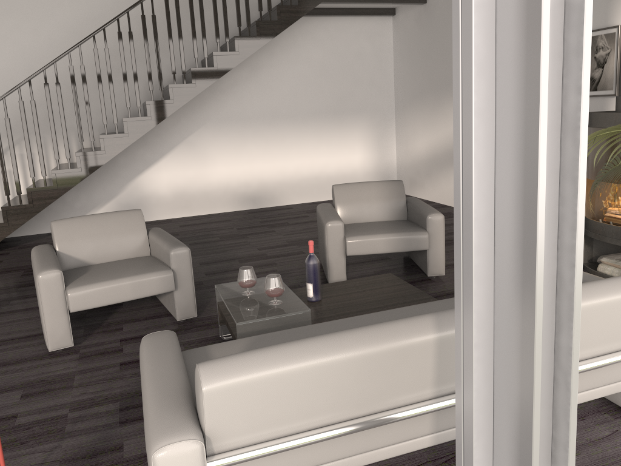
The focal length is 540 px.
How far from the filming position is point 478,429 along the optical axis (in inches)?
49.3

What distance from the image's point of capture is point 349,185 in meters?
4.80

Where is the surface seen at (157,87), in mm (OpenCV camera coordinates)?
(-2038, -1663, 7181)

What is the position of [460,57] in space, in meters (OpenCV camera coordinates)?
(0.32, -0.32, 1.13)

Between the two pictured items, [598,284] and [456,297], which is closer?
[456,297]

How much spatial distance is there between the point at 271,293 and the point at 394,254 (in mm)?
2378

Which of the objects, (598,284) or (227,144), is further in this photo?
(227,144)

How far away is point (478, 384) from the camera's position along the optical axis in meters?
1.23

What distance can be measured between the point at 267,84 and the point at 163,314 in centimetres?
458

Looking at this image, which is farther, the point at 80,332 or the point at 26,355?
the point at 80,332

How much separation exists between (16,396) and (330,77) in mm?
6195

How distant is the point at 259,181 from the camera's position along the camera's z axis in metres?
7.84

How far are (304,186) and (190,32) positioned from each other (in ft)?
8.80

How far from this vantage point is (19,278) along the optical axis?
5015 millimetres

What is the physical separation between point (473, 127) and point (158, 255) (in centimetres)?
313

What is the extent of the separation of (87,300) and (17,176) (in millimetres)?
3377

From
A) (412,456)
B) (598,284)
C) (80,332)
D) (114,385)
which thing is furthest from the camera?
(80,332)

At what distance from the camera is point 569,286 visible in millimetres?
1123

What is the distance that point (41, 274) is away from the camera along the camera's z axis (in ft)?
10.5

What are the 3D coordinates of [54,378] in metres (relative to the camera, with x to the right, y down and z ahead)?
(-1.42, 0.93, 2.99)

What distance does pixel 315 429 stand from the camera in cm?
165

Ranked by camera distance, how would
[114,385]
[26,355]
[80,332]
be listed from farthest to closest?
[80,332]
[26,355]
[114,385]

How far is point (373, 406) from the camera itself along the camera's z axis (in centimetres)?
171
